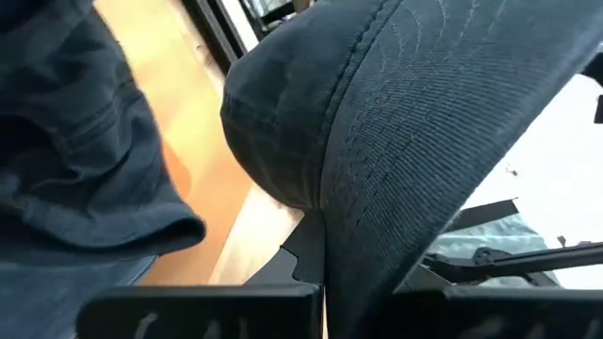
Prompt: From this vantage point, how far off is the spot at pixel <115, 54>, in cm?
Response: 18.9 cm

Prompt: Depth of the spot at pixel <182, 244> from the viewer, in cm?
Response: 19.3 cm

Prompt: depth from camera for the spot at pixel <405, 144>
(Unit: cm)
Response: 7.4 cm

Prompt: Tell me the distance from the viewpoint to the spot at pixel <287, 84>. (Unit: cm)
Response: 12.1 cm

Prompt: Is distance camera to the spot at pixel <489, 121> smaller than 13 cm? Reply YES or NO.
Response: YES

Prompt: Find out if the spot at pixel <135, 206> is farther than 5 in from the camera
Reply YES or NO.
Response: YES

